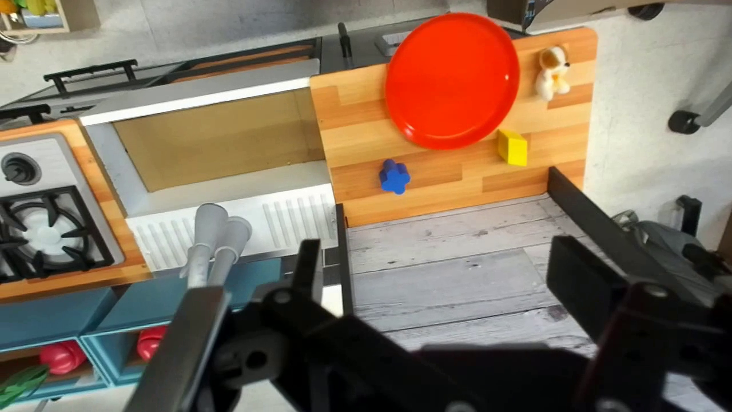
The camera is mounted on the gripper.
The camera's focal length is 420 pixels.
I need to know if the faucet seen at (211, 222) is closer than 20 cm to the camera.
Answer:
No.
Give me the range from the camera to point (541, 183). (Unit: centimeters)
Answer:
The depth is 65.4 cm.
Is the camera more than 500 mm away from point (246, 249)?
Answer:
Yes.
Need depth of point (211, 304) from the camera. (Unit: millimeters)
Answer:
Estimated at 104 mm.
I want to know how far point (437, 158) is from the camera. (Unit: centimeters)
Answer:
It's roughly 62.2 cm from the lens.
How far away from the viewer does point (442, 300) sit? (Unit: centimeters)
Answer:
51.0 cm, roughly.
